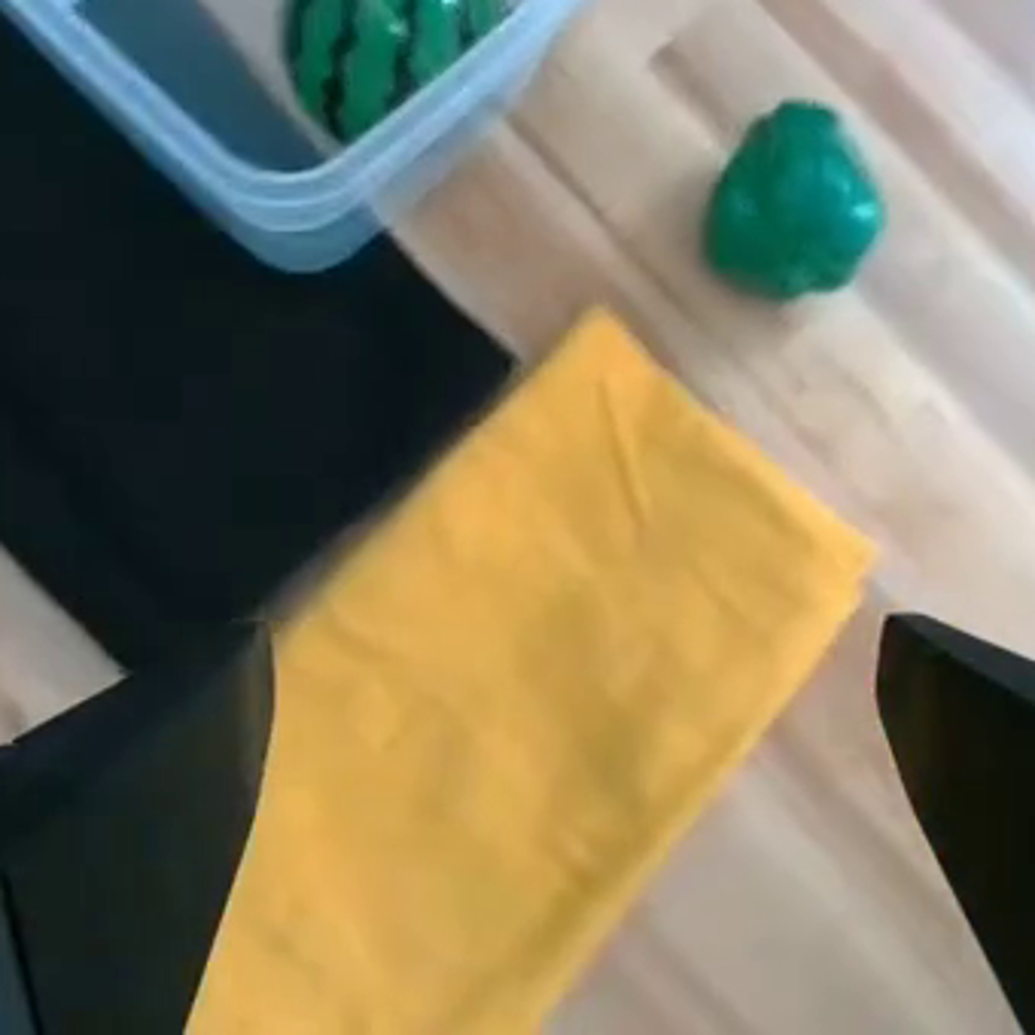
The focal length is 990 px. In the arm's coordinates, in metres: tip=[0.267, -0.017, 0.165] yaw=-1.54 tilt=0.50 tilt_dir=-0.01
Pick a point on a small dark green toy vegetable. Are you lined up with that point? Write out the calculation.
Small dark green toy vegetable: pixel (796, 214)
Spot straight below the gripper: (517, 640)
Gap right in the image ~ 0.074 m
Gap up in the image ~ 0.114 m
Image right, in the arm's axes = (cos(yaw), sin(yaw)) = (cos(-1.54), sin(-1.54)) = (0.031, -1.000)
Image up, in the arm's axes = (-sin(yaw), cos(yaw)) = (1.000, 0.031)
Move = gap right * image right + gap up * image up = 0.074 * (0.031, -1.000) + 0.114 * (1.000, 0.031) = (0.116, -0.070) m
Goal = tip + move = (0.267, -0.017) + (0.116, -0.070) = (0.383, -0.087) m
Distance to move = sqrt(0.116**2 + (-0.070)**2) = 0.135 m
Lined up (within 0.02 m)? 0.135 >= 0.02, so no
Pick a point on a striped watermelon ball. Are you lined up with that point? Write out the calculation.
Striped watermelon ball: pixel (397, 1)
Spot straight below the gripper: (517, 640)
Gap right in the image ~ -0.032 m
Gap up in the image ~ 0.156 m
Image right, in the arm's axes = (cos(yaw), sin(yaw)) = (cos(-1.54), sin(-1.54)) = (0.031, -1.000)
Image up, in the arm's axes = (-sin(yaw), cos(yaw)) = (1.000, 0.031)
Move = gap right * image right + gap up * image up = -0.032 * (0.031, -1.000) + 0.156 * (1.000, 0.031) = (0.155, 0.037) m
Goal = tip + move = (0.267, -0.017) + (0.155, 0.037) = (0.422, 0.020) m
Distance to move = sqrt(0.155**2 + 0.037**2) = 0.159 m
Lined up (within 0.02 m)? 0.159 >= 0.02, so no
